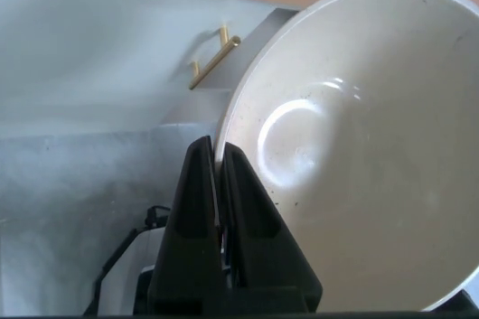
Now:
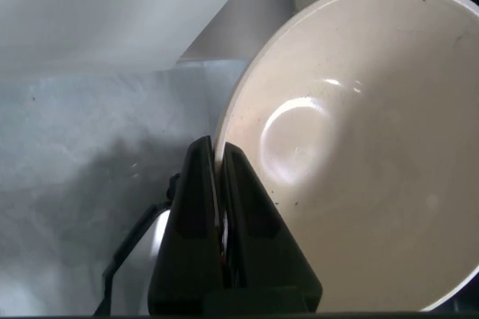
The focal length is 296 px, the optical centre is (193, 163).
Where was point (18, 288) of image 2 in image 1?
[19, 302]
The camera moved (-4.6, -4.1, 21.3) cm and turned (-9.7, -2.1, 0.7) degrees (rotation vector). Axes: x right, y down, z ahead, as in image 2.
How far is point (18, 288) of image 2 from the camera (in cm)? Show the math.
Same point in image 1: (19, 302)
Lens distortion: small
Without the rotation = (19, 302) rotated by (9.7, 2.1, -0.7) degrees = (45, 245)
Shift in y = 245 - 288 = -43 px
Pixels from centre = 245 - 163 = 82 px
Depth = (focal length * move down - pixels from centre * move ahead) / shift = (296 * (-4.1) - 82 * 21.3) / (-43) = (-1213.6 - 1746.6) / (-43) = -2960.2 / (-43) = 68.8 cm
